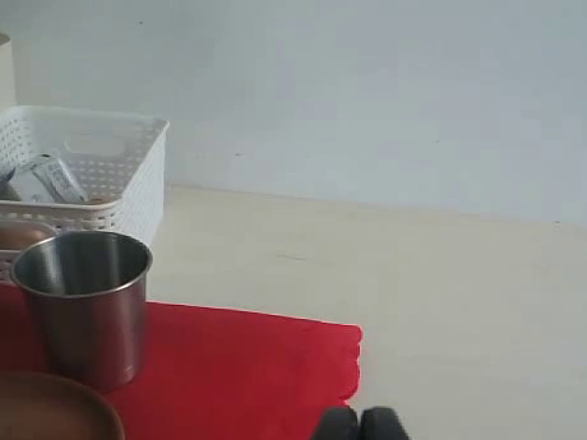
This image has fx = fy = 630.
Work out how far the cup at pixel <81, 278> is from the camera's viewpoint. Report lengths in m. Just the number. 0.412
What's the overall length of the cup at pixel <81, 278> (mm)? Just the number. 92
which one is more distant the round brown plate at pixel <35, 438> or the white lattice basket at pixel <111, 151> white lattice basket
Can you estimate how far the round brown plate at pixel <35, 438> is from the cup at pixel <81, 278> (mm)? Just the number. 108
